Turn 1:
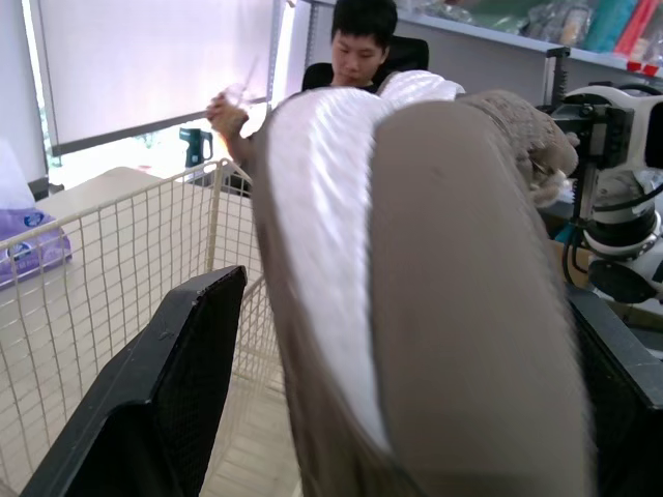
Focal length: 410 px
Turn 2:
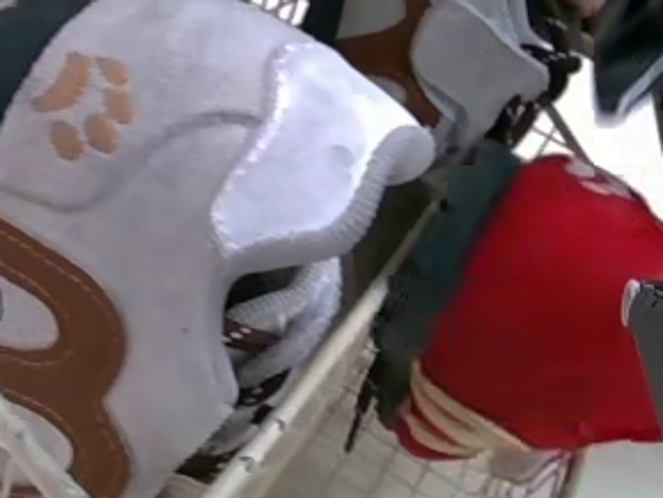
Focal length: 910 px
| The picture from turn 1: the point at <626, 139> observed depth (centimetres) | 24.1 |
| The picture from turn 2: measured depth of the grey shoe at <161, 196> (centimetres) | 13.1 |
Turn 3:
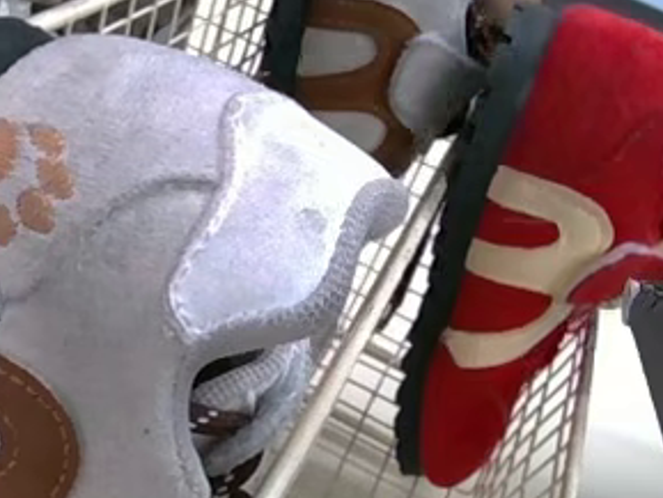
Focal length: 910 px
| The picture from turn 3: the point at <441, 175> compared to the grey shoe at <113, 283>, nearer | grey shoe at <113, 283> |
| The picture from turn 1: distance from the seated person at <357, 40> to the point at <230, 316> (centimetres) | 98.8 |
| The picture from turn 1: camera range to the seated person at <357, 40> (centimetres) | 94.0 |
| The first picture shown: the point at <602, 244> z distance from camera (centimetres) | 39.2 |
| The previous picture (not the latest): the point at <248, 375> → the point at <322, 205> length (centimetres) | 4.0 |
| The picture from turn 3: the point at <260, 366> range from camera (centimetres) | 14.2 |
